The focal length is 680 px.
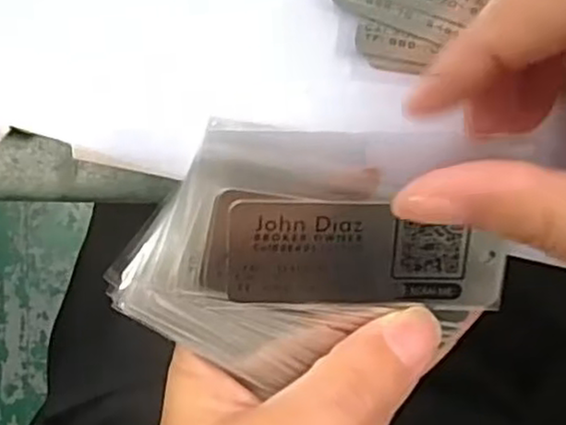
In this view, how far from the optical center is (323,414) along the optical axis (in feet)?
0.563

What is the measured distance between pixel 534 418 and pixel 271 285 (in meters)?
0.225

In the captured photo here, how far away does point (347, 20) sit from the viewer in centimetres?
19.5

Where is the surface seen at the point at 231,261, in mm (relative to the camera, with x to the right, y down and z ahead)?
(-13, 12, 173)

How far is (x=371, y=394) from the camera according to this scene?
172mm

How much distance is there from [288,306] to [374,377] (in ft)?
0.089

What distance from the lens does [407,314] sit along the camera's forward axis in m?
0.184

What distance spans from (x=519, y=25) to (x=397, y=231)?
0.056 meters

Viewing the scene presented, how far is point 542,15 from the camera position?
0.146 metres

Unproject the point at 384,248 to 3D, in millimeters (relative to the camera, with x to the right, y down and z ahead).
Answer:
(25, 9, 179)

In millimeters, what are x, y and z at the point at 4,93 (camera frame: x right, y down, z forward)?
(-82, -35, 189)

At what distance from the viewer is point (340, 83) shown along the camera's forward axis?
197 millimetres

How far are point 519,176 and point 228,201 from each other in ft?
0.212

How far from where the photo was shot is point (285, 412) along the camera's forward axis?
0.176 metres

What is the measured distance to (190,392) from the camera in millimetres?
200

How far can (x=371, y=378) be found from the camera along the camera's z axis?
0.567 feet
